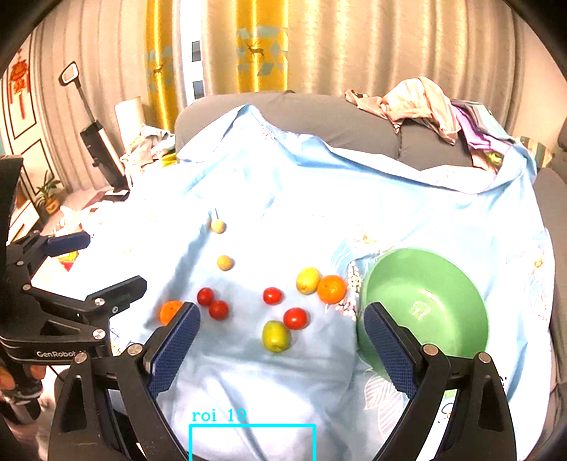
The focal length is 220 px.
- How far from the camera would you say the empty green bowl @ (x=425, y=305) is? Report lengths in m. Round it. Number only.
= 0.29
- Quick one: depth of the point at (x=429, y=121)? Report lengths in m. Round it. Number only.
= 0.48
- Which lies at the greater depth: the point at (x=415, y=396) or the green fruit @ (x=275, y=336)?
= green fruit @ (x=275, y=336)
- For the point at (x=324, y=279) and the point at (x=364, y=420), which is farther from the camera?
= point at (x=324, y=279)
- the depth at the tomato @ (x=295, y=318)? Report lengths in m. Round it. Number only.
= 0.27
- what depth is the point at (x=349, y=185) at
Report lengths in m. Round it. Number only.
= 0.55
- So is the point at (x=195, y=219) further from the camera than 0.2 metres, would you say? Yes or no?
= yes
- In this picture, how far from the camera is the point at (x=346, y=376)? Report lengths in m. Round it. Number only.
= 0.21
